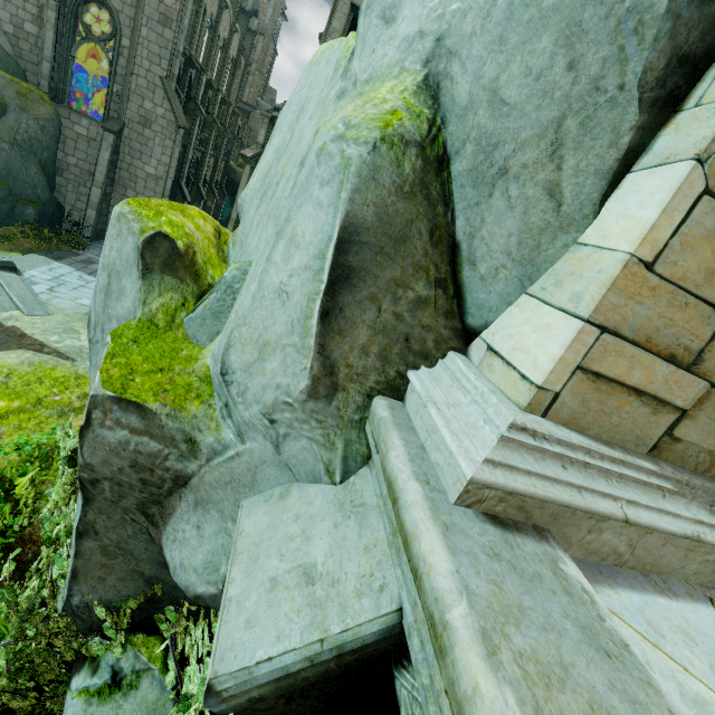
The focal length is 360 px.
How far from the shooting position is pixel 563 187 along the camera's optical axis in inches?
69.9

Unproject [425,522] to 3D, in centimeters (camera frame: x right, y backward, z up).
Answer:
(24, -128, -59)

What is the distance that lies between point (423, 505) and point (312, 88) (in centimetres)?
398

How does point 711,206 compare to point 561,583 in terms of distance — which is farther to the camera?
point 711,206

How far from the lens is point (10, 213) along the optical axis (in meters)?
16.7

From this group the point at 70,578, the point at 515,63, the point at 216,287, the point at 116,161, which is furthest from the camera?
the point at 116,161

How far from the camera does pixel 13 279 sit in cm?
1324

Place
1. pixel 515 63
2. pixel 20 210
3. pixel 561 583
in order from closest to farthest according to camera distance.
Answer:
pixel 561 583 < pixel 515 63 < pixel 20 210

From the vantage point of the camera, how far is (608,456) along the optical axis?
66.8 inches

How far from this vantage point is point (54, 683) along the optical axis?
3.96 metres

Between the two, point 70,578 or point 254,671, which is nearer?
point 254,671

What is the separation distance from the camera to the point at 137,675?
3.26 m

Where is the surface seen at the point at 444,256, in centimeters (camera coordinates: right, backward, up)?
(52, -214, 61)

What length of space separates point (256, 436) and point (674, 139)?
2.51 metres

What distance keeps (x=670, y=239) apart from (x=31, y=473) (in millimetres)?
8260

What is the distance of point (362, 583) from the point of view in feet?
4.64

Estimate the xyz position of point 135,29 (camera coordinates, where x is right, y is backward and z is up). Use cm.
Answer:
(-1088, -1755, 1609)

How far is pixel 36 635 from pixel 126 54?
24.6 meters

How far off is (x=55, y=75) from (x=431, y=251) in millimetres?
25681

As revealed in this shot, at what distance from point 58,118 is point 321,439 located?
23.9 meters

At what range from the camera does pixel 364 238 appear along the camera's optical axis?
1954 mm

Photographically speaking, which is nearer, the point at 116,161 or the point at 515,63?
the point at 515,63

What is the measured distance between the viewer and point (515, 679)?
89 cm
